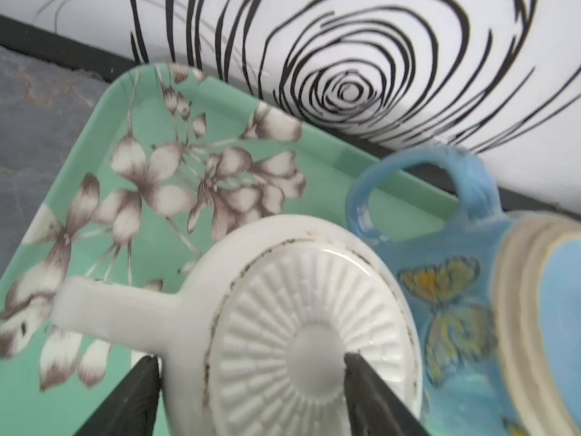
(1) Operator question: is the blue butterfly mug at (552, 374) to the gripper's left in this view?
A. No B. Yes
Solution: A. No
